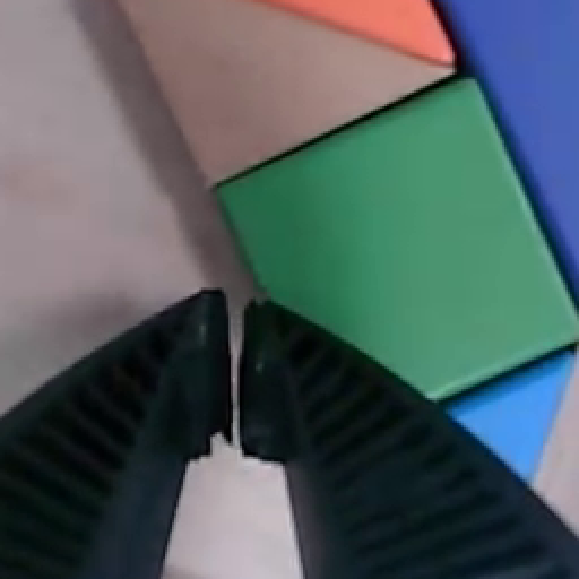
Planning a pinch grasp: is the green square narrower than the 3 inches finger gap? yes
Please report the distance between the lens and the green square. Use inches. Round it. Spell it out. five inches
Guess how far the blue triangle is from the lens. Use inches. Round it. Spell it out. five inches
